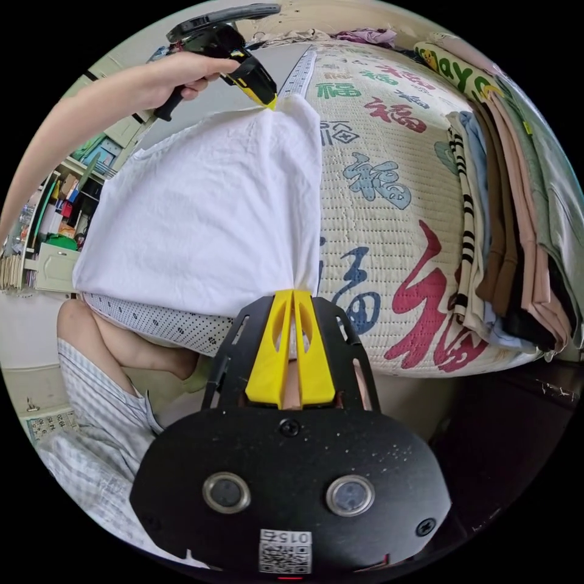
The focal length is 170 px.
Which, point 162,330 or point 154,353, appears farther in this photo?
point 154,353

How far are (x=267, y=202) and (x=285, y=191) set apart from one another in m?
0.03

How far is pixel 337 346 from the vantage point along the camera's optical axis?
0.08 metres

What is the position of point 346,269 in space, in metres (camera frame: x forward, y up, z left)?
(0.192, 0.035, -0.059)

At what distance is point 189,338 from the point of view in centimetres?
22.6

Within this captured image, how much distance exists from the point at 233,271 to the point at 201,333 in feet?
0.32

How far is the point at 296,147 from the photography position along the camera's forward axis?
203mm

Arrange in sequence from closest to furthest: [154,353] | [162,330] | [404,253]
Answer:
[404,253], [162,330], [154,353]

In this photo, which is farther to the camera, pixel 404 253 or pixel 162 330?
pixel 162 330

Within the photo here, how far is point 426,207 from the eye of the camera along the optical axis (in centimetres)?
18.3

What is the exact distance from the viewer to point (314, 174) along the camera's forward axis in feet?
0.67

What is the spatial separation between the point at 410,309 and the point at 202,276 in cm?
25.4

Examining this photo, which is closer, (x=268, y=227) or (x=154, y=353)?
(x=268, y=227)

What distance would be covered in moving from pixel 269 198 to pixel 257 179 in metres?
0.04

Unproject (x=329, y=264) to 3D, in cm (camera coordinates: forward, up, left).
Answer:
(19.7, 4.0, -4.0)

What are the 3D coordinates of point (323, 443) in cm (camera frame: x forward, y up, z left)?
(4.1, -4.3, -0.9)

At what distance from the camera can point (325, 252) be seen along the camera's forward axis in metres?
0.20

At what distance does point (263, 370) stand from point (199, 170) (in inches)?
11.45

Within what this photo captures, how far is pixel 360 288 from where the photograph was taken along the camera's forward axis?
18.9cm

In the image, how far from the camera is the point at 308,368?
70 mm

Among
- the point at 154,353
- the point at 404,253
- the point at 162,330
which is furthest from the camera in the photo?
the point at 154,353

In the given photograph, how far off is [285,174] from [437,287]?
0.26m

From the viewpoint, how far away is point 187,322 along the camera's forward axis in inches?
8.38
